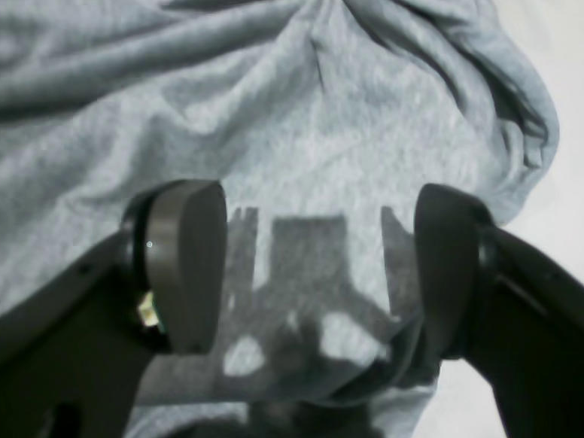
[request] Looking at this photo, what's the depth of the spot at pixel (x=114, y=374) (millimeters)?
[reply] 79 millimetres
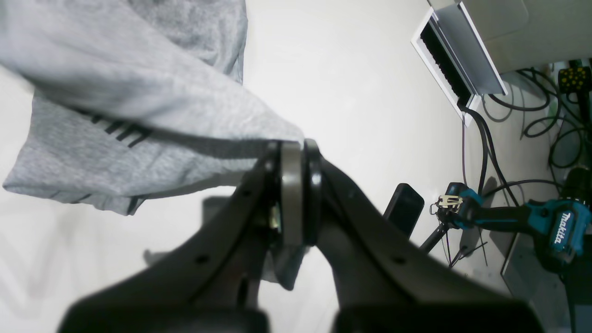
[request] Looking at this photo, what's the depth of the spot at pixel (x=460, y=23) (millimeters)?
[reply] 473 millimetres
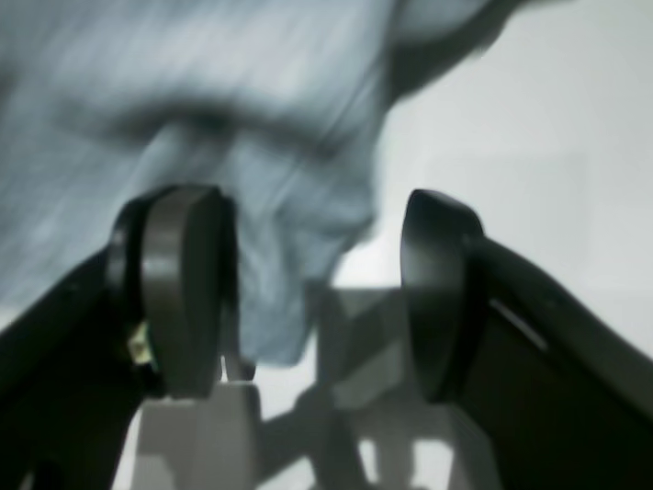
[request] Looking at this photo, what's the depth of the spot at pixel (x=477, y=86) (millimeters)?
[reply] 147 millimetres
